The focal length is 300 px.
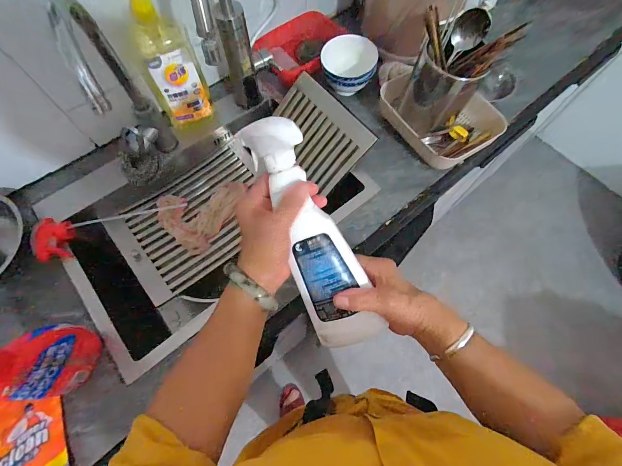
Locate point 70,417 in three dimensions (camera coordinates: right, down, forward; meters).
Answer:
(-0.366, 0.282, 0.460)

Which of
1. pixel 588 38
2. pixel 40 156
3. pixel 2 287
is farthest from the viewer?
pixel 588 38

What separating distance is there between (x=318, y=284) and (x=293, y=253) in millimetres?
45

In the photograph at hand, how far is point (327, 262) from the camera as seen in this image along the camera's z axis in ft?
1.071

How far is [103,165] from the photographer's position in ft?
2.243

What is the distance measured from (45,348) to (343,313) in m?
0.401

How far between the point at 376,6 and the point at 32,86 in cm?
66.3

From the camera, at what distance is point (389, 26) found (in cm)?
64.4

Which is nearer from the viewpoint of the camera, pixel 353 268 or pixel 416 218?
pixel 353 268

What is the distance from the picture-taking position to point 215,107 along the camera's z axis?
0.780 meters

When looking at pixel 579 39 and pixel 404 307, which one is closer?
pixel 404 307

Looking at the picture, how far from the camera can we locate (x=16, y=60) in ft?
1.537

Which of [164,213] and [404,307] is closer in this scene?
[404,307]

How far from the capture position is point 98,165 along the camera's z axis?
0.678 meters

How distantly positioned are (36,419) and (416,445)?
536 millimetres

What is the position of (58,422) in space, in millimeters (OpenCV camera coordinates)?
(-375, 282, 449)

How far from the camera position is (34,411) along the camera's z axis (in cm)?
44.9

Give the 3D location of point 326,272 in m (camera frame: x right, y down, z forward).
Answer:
(0.017, 0.042, 0.328)

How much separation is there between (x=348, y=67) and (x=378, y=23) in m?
0.105

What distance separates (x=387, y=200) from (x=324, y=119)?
0.222 meters

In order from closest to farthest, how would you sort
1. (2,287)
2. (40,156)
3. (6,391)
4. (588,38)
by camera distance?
(6,391)
(2,287)
(40,156)
(588,38)

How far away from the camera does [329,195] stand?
63.9cm

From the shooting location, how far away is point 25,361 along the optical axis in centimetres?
38.1
